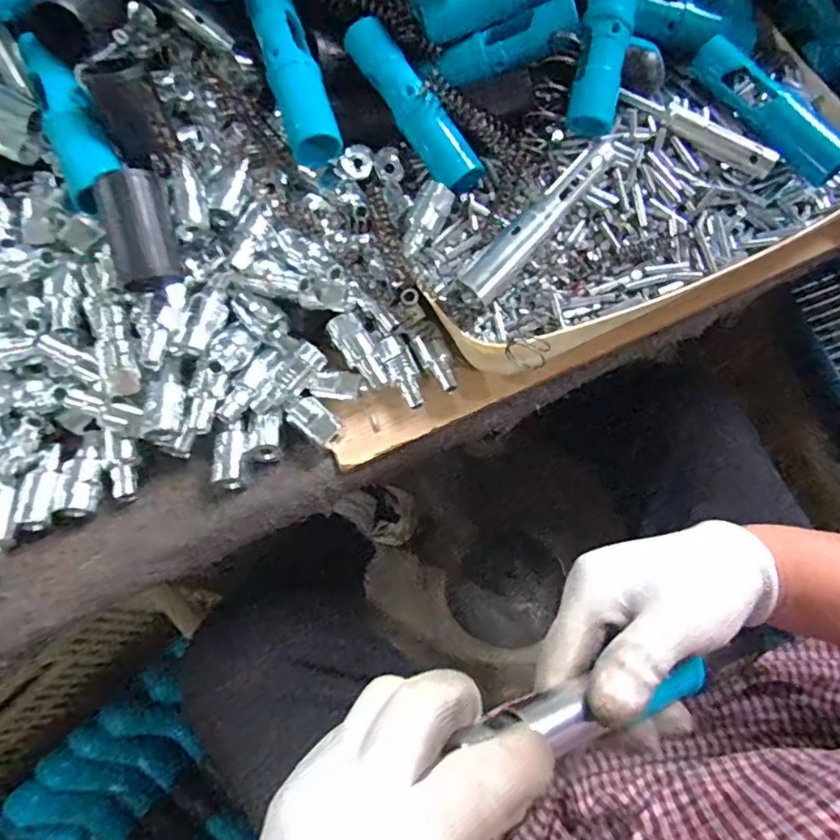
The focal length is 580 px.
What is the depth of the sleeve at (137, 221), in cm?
33.3
